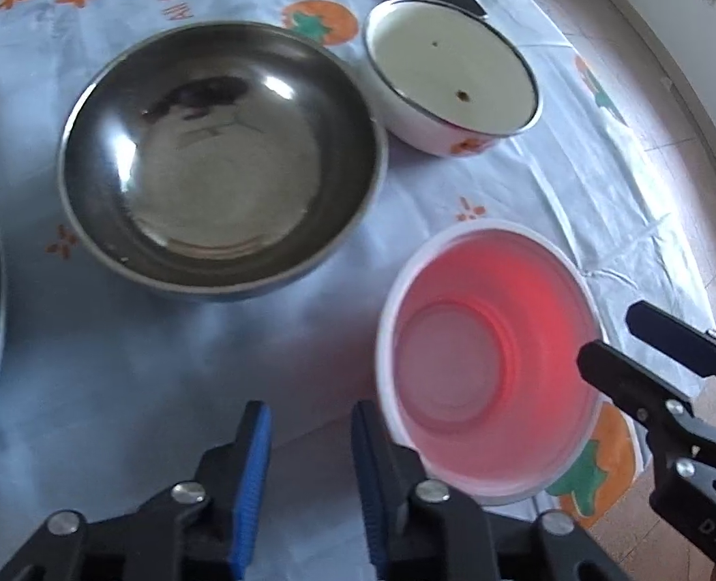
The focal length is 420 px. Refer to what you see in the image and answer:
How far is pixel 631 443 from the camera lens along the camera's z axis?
0.23m

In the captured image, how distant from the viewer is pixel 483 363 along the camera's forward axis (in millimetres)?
211

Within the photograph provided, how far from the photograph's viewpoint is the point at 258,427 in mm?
101

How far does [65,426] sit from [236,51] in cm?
19.1

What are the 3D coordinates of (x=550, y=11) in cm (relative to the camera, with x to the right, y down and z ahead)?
(111.0, -153.2, 174.6)

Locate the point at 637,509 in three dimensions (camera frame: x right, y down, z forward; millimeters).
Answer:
(1018, 741, 1075)

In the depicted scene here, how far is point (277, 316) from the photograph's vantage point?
0.623 feet

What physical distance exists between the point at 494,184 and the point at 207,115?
16.9 cm

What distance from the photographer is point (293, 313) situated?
19.2 centimetres

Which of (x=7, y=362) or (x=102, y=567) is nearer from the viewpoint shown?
(x=102, y=567)

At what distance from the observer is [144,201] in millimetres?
158

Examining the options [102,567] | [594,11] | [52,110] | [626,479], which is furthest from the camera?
[594,11]

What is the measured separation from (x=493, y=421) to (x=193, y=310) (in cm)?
15.7

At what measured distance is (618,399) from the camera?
136 mm

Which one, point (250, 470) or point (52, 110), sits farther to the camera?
point (52, 110)

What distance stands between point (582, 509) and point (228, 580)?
0.24m

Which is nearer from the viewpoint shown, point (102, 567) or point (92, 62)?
point (102, 567)

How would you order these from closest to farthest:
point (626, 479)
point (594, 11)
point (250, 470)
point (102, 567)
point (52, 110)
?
point (102, 567), point (250, 470), point (52, 110), point (626, 479), point (594, 11)

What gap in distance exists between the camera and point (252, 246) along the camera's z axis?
0.557ft

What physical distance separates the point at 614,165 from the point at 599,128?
3.5cm

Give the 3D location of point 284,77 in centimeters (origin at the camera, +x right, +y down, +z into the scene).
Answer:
(-3.1, -9.6, 16.8)

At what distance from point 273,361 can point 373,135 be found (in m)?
0.11

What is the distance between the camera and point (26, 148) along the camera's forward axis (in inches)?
6.84
